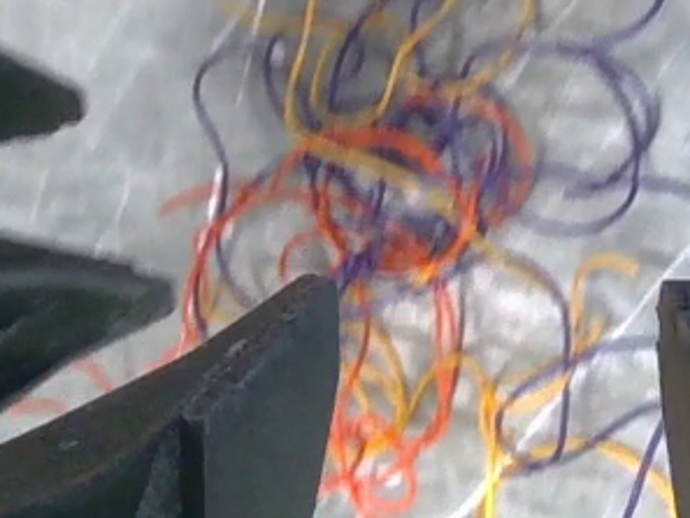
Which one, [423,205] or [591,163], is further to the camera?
[423,205]

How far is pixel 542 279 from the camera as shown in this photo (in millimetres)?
306

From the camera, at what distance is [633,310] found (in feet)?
0.97

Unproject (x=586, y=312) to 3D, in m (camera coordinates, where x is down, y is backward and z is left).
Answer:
(0.016, -0.303, -0.074)

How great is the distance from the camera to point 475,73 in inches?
11.86

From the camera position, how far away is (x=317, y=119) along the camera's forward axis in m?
0.33

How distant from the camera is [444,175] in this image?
1.022 ft

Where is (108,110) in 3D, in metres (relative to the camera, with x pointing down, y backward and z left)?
(-0.051, -0.361, 0.079)

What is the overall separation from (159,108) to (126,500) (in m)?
0.29

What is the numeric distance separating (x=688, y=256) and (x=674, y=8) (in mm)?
73

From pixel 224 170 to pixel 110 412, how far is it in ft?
0.83

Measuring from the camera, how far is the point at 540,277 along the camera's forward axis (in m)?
0.31

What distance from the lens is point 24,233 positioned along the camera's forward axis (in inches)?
15.20

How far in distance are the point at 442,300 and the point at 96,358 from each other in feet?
0.44

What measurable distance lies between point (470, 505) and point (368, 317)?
0.07 meters

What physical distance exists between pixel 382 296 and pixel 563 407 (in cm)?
6.8

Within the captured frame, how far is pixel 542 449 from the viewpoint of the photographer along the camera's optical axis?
0.32 meters

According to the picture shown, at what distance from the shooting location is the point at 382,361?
0.34 meters

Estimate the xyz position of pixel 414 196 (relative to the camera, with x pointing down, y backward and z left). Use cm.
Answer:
(-2.0, -31.8, -2.3)
